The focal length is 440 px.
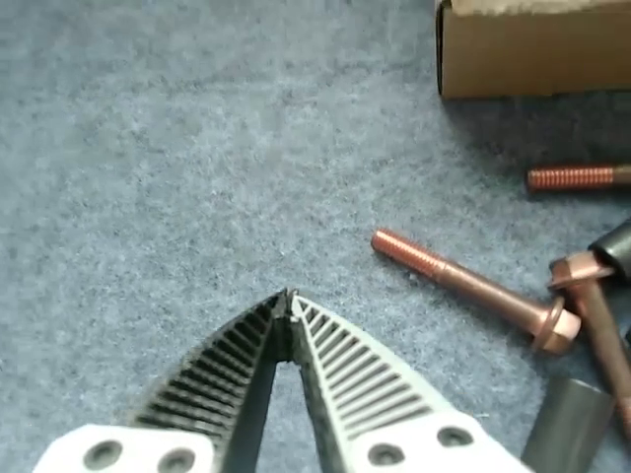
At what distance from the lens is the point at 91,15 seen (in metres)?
0.252

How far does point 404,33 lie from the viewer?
19.7cm

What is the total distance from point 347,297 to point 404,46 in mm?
112

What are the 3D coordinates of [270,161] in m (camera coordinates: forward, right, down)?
(0.198, -0.020, -0.033)

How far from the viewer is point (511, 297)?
15.0 cm

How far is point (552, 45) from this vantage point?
5.65 inches

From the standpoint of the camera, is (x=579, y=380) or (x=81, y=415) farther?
(x=81, y=415)

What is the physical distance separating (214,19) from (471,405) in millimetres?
212

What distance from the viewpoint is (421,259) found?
163 millimetres

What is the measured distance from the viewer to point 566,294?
149 mm

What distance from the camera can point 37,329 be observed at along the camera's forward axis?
0.209 metres

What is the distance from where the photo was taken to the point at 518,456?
0.481ft

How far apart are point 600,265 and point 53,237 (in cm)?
23.3

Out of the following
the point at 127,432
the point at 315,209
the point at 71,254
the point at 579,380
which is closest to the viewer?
the point at 127,432

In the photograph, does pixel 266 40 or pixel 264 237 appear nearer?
pixel 264 237

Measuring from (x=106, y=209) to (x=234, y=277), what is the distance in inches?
3.04

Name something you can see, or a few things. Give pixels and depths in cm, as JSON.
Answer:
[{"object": "grey table", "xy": [149, 148], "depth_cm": 21.8}]

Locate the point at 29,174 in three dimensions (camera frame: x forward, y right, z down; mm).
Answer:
(235, -150, -32)
